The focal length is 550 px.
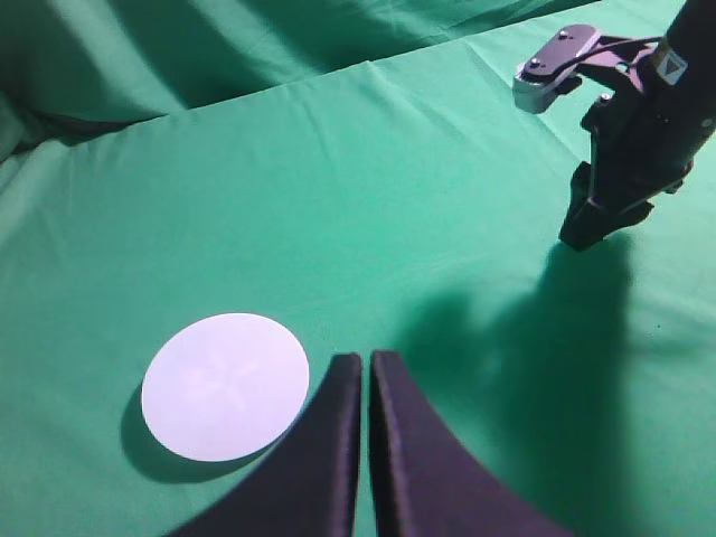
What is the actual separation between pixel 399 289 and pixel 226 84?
402 mm

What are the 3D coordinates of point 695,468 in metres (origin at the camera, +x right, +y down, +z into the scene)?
(0.200, 0.129, 0.328)

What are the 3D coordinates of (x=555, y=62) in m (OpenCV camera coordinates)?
(0.120, -0.114, 0.337)

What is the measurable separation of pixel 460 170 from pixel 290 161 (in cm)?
17.9

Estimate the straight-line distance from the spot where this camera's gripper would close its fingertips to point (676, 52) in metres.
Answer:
0.269

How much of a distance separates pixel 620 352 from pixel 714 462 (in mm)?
84

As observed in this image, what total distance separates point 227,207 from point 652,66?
384 mm

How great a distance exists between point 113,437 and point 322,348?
0.520ft

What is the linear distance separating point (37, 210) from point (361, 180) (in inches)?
13.49

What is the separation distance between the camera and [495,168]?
21.08 inches

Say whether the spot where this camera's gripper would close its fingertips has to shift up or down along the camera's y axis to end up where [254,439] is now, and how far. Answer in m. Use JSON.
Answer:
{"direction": "down", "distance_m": 0.095}

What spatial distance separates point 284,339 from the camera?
0.425 m

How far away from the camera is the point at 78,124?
66.4 cm

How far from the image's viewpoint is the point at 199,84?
0.692 meters

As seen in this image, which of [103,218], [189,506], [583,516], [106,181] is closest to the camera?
[583,516]

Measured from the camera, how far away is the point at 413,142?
580 mm

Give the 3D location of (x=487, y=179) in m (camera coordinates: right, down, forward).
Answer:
(0.123, -0.067, 0.526)

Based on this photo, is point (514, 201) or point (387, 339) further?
point (514, 201)

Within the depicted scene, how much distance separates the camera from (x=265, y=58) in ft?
2.276

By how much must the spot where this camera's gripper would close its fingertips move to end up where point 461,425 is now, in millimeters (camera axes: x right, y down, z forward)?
(66, 84, 244)

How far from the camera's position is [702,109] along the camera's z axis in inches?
11.64

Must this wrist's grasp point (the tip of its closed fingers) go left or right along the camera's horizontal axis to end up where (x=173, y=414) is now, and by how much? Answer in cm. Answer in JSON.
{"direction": "left", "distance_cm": 13.0}

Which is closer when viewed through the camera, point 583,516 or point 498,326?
point 583,516

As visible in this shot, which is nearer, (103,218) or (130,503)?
(130,503)

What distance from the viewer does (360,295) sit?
1.475ft

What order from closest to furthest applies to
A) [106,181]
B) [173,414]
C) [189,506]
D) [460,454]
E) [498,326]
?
[460,454] → [189,506] → [173,414] → [498,326] → [106,181]

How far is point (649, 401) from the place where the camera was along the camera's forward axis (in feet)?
1.180
